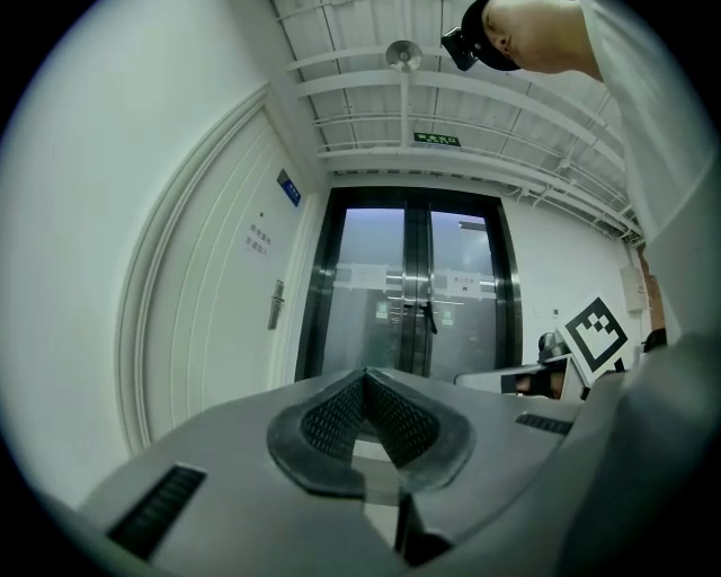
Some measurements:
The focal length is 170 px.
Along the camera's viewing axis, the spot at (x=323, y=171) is 1508 mm out.
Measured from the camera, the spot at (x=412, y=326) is 1349 mm away.
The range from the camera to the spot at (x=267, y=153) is 794 mm.
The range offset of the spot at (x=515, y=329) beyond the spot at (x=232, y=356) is 384 mm.
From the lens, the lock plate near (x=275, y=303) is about 1097 mm away.
